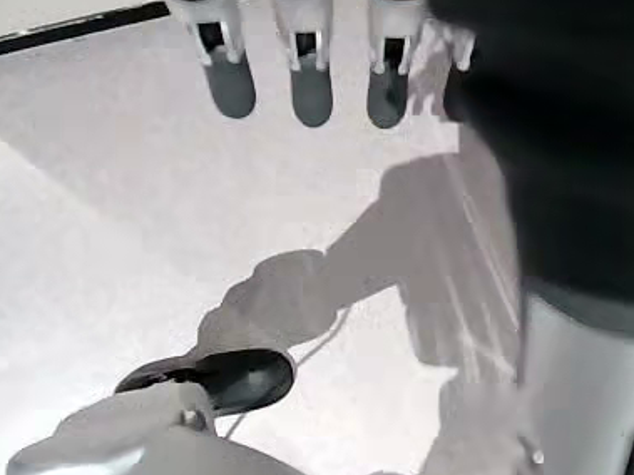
Tell me if point [268, 378] is beyond 340 mm from the camera.
yes
How far is point [89, 255] from point [141, 203]?
approx 87 mm
Estimate the distance between the camera and point [89, 255].
636 mm from the camera.
Now find how far point [34, 243] is from point [434, 116].
roughly 530 mm
Report the depth value at point [141, 203].
About 657 mm.
How far is point [34, 243] from where the picture was taken?
Estimated at 634 mm.
